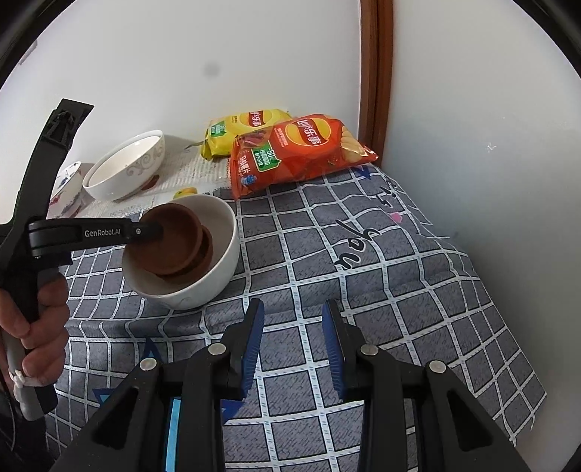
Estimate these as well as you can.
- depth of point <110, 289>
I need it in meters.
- Depth: 0.222m.
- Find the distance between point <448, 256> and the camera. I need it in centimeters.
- Maybe 20.9cm.
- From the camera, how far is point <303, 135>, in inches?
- I'd say 11.5in.
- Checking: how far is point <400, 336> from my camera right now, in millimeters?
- It's 166mm away.
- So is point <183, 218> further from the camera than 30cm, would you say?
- nope
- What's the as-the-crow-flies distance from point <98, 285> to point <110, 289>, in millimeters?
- Around 32mm, point to point.
